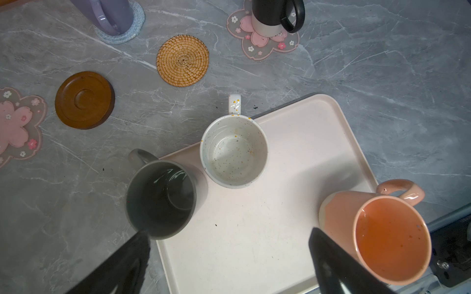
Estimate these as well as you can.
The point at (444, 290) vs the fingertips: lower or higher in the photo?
Lower
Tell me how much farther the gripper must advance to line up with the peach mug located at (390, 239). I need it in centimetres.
8.4 centimetres
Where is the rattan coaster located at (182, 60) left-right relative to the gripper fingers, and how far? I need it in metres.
Left 0.091 metres
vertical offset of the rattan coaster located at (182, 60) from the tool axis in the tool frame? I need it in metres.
Up 0.079 metres
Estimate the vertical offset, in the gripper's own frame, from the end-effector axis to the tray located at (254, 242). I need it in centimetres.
Down 17.6 centimetres
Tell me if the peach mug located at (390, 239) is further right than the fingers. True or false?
True
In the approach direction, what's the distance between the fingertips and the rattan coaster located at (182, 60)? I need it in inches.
12.2 inches
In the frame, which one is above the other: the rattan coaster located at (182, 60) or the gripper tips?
The rattan coaster located at (182, 60)
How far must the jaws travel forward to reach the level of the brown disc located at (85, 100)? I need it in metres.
0.268 metres
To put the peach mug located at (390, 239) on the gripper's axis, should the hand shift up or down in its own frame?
Down
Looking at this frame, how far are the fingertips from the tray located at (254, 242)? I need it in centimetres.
21.7 centimetres
